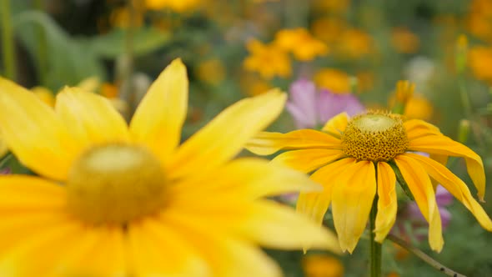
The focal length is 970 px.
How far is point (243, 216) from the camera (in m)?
0.24
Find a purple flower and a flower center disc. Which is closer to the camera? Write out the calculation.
Purple flower: at (318, 104), depth ≈ 42.8 cm
Flower center disc: at (115, 184), depth ≈ 24.7 cm
Depths: 24.7 < 42.8
Answer: flower center disc
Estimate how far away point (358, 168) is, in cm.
29.1
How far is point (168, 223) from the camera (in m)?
0.24
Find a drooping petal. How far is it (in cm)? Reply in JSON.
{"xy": [244, 181], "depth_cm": 24.8}
